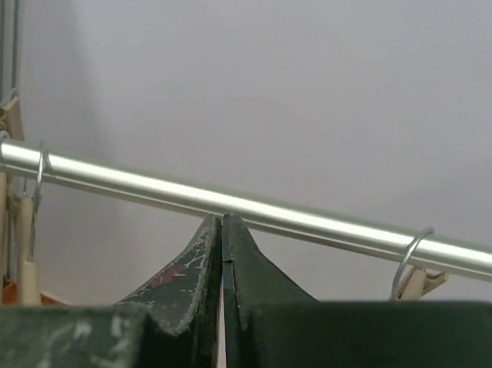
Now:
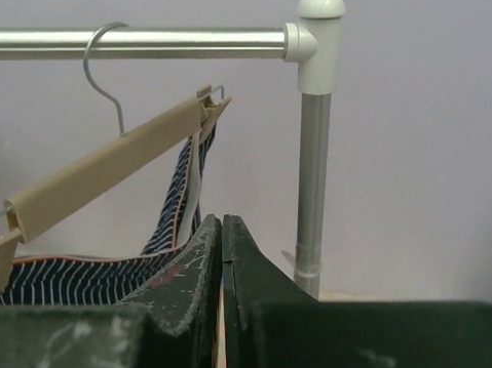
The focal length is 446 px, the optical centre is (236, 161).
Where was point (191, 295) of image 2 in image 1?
on the gripper
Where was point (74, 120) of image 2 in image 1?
hidden
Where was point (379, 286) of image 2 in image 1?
out of view
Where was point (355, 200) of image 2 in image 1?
hidden
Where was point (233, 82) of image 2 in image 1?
[385, 209]
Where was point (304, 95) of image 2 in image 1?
out of view
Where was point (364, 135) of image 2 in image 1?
out of view
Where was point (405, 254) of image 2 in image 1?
out of view
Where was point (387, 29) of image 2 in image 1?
out of view
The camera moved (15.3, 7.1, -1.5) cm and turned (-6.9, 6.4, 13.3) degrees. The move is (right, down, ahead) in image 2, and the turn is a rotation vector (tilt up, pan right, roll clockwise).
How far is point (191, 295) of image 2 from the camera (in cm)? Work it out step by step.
In image 1: it moves with the camera, so can't triangulate
Estimated depth ≈ 8.0 cm
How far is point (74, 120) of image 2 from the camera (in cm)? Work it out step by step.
In image 1: hidden, so can't triangulate
Estimated depth ≈ 76.7 cm
